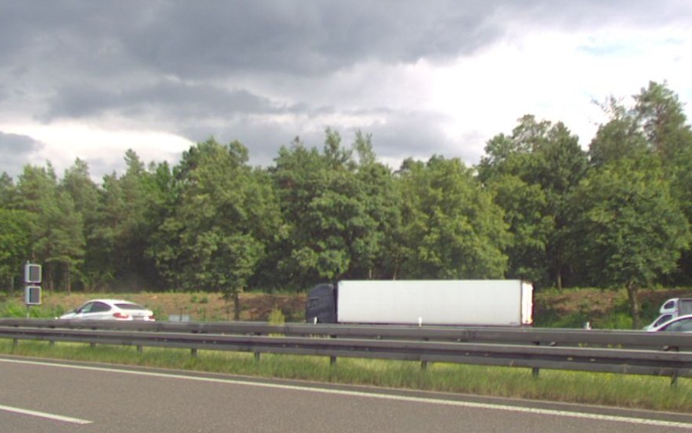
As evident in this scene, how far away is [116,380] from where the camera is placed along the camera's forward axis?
14.1m

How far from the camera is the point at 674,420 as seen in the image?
940 centimetres

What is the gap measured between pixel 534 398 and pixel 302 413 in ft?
10.7

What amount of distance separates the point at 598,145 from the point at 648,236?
22601 mm

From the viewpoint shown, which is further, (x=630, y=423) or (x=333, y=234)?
(x=333, y=234)

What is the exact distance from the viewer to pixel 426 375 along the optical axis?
1208 centimetres

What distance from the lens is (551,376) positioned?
11446 millimetres

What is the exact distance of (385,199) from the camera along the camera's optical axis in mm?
65855

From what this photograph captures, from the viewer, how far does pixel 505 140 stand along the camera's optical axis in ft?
262

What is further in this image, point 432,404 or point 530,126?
point 530,126

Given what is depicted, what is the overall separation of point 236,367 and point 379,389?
355 cm

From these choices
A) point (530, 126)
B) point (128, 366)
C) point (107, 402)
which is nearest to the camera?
point (107, 402)

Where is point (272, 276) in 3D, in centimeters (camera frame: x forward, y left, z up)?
(6668, 628, -495)

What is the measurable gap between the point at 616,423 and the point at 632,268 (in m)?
47.4

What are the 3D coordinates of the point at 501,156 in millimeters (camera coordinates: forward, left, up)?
(78338, -15274, 5722)

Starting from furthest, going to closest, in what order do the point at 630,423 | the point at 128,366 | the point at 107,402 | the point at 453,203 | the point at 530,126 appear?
the point at 530,126 > the point at 453,203 > the point at 128,366 > the point at 107,402 > the point at 630,423

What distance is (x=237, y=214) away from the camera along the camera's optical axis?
66.3 meters

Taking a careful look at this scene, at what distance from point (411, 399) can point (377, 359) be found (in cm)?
105

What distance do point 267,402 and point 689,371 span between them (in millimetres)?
5457

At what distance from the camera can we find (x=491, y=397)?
1097 cm

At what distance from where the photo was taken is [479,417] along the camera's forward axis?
902 centimetres

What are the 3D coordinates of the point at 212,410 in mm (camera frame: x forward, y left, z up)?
(10002, 1719, -2435)

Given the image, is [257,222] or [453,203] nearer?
[453,203]
